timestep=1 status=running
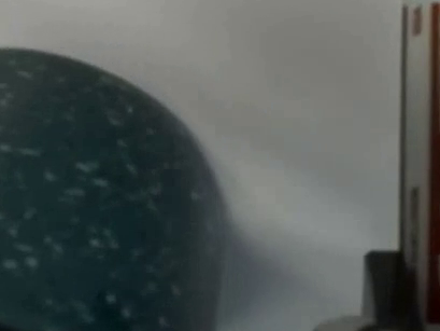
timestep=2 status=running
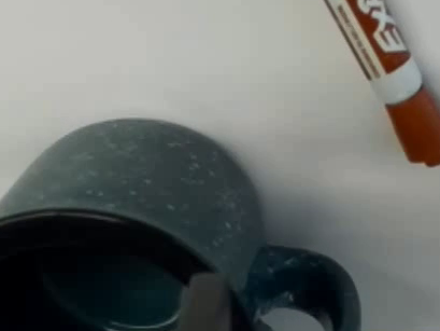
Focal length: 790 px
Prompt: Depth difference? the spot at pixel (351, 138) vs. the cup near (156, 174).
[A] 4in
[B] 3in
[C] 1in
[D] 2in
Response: D

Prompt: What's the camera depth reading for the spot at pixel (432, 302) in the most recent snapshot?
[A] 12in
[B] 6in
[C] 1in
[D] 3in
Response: A

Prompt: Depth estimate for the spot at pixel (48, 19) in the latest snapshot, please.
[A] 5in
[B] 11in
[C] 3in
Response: B

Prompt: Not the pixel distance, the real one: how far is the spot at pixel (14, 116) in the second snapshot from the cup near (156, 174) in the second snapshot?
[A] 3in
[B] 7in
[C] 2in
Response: A

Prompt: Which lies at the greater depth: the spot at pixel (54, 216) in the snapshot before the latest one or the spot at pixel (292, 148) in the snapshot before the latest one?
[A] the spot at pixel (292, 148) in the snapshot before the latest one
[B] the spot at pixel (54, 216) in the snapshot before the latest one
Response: A

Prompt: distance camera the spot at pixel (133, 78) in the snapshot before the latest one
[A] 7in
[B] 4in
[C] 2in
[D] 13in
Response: A

